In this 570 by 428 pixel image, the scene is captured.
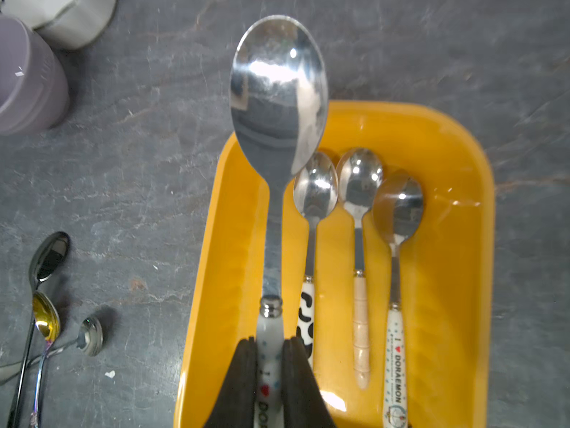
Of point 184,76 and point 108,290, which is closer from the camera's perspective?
point 108,290

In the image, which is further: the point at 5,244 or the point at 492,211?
the point at 5,244

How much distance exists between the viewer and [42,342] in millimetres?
244

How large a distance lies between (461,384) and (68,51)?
0.493 metres

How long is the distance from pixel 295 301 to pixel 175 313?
11.7 centimetres

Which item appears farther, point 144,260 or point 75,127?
point 75,127

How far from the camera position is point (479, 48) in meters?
0.219

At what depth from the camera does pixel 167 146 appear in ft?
0.828

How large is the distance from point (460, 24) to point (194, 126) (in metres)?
0.261

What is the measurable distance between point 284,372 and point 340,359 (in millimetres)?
141

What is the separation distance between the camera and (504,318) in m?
0.190

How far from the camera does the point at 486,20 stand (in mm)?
221

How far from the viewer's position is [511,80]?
0.694 feet

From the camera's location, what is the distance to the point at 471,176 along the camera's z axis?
0.480 feet

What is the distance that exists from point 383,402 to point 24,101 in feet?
1.327

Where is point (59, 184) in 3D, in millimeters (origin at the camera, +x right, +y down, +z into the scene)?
(-268, -33, 268)

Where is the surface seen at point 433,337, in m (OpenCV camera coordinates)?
(0.099, 0.077, 0.172)

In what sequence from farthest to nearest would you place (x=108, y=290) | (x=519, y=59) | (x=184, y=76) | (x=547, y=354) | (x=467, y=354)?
(x=184, y=76) > (x=108, y=290) > (x=519, y=59) > (x=547, y=354) > (x=467, y=354)

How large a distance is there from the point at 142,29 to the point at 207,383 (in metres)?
0.357

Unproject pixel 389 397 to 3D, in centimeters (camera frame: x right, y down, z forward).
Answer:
(7.4, 12.3, 18.2)

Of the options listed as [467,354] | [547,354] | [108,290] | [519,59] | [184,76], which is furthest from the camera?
[184,76]

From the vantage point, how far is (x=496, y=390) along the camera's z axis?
18.5cm

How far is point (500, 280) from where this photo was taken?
193 mm
